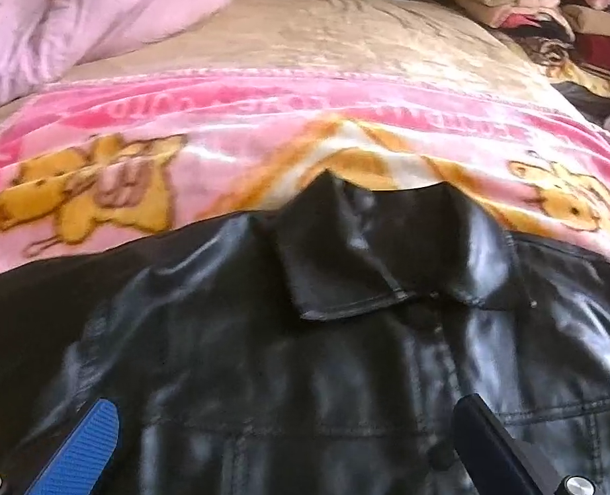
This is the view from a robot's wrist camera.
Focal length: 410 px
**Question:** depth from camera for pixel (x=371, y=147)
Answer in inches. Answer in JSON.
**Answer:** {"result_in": 17.7}

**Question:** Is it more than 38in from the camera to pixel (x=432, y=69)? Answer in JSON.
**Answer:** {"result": false}

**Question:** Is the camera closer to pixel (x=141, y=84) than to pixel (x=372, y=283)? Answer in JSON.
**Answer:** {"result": false}

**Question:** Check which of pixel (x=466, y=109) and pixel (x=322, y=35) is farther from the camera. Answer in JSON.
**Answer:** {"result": "pixel (x=322, y=35)"}

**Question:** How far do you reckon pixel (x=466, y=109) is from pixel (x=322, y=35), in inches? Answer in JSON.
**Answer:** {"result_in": 17.8}

